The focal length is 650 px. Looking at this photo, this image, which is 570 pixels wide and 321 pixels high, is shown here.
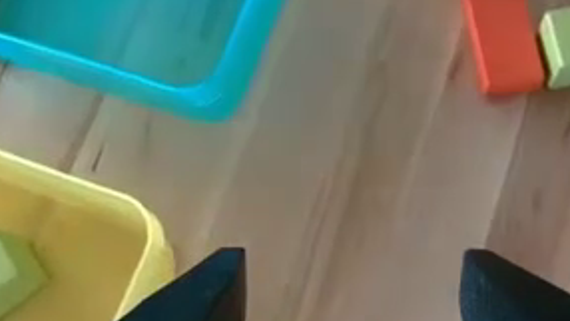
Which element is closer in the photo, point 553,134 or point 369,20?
point 553,134

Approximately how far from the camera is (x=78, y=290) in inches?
13.24

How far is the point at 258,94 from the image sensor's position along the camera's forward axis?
0.357 m

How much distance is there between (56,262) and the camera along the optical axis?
34.3cm

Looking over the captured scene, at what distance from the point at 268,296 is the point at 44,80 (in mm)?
183

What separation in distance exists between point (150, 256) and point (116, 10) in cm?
17.3

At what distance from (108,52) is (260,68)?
0.090 meters

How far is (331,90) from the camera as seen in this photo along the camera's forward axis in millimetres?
351

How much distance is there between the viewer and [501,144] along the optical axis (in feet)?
1.057

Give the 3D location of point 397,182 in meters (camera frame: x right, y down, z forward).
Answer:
(0.057, 0.011, 0.325)

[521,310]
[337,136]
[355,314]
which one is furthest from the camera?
[337,136]

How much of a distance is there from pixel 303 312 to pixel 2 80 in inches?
8.76

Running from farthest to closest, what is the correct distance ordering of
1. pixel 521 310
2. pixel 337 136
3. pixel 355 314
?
pixel 337 136, pixel 355 314, pixel 521 310

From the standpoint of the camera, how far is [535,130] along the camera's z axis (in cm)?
32.2

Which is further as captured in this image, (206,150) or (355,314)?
(206,150)

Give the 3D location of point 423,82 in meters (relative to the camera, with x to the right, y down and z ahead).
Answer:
(0.074, -0.042, 0.345)

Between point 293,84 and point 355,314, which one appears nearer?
point 355,314

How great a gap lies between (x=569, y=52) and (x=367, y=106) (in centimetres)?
10.3

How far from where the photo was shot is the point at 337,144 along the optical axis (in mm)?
341

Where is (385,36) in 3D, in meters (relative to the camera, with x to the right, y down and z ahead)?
(0.056, -0.068, 0.357)

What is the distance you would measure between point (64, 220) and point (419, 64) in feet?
0.683

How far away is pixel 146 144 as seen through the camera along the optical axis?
357 millimetres

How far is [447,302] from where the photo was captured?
0.303 meters
